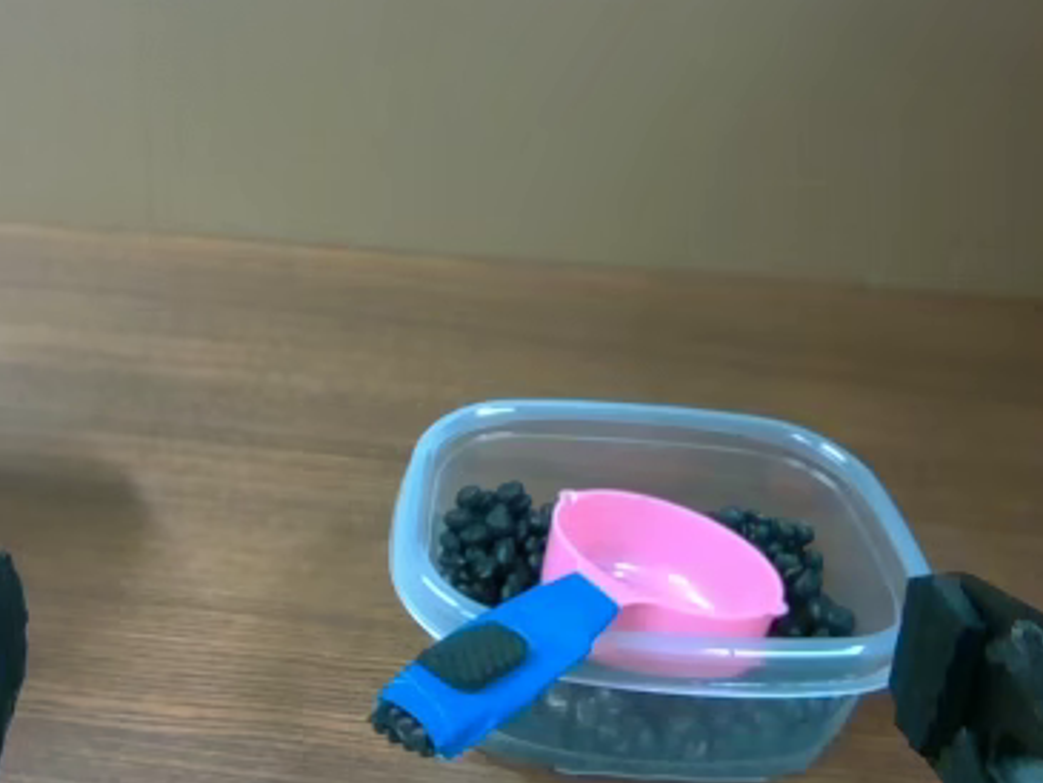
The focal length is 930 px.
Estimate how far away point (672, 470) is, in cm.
34.3
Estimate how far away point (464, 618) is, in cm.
24.6
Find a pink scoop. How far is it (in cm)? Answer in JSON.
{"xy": [687, 575], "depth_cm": 31.0}
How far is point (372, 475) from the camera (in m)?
0.416
